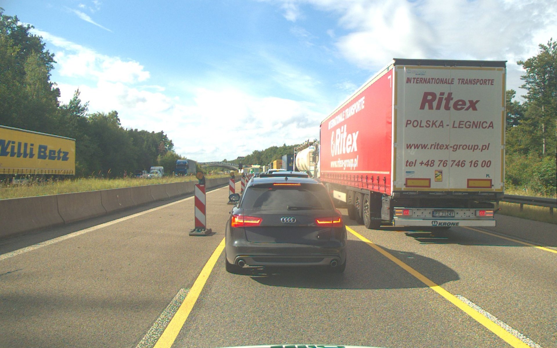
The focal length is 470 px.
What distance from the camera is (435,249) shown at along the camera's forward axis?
9784 millimetres

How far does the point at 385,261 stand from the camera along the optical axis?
27.2 feet

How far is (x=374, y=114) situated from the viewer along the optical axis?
12435mm

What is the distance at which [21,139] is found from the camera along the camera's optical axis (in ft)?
105

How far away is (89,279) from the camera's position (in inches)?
264

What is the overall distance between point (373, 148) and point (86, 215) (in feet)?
30.4

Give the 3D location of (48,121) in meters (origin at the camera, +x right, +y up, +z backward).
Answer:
(-27.44, 5.55, -54.87)

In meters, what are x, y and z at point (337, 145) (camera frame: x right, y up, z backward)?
(2.17, 0.97, -18.74)

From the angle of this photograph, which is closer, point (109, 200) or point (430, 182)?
point (430, 182)

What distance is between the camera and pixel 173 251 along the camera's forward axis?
29.8 ft

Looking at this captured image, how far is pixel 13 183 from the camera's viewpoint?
12952 mm

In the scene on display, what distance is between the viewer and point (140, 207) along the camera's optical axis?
791 inches

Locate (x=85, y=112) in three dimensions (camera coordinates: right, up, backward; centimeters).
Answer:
(-3266, 925, -7738)

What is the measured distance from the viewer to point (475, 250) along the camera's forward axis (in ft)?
32.2

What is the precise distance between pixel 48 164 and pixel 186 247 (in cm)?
3101

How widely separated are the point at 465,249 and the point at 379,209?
310 centimetres

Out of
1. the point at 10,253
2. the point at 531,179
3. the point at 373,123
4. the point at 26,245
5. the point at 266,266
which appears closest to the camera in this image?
the point at 266,266

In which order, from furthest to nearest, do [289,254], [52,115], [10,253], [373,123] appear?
[52,115], [373,123], [10,253], [289,254]

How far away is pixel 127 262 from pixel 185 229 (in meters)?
4.04

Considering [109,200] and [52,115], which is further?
[52,115]

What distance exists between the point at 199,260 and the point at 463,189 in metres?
5.94

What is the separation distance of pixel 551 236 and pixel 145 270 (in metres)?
10.0

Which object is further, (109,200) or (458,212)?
(109,200)
